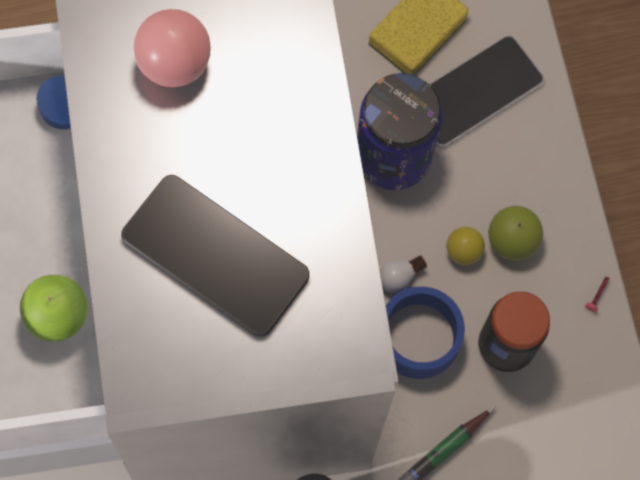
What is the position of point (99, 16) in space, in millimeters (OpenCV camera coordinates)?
(-195, -198, 1445)

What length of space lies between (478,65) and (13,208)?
0.615m

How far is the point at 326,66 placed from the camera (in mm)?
1436

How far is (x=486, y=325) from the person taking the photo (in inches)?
67.77

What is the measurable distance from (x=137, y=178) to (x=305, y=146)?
14.7 cm

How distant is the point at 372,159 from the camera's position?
1.777 m

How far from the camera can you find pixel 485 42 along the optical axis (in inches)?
75.03

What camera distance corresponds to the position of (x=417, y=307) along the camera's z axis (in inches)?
71.32

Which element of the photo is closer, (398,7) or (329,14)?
(329,14)

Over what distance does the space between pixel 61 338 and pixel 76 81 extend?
231 mm

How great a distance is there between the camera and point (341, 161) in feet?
4.627

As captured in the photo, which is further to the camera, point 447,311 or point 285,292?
point 447,311

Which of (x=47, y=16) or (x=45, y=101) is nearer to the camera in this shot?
(x=45, y=101)

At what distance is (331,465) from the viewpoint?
1.688 metres

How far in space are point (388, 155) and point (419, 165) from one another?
2.27 inches

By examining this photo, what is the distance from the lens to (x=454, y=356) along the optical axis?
69.01 inches

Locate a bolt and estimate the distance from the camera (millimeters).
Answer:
(597, 296), 1810 millimeters

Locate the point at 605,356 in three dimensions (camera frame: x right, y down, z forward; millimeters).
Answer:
(315, 128, 1800)
